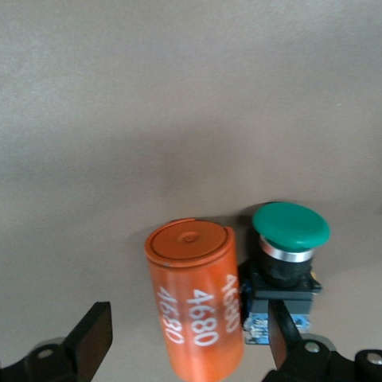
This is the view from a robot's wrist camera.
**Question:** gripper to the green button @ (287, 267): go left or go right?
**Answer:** right

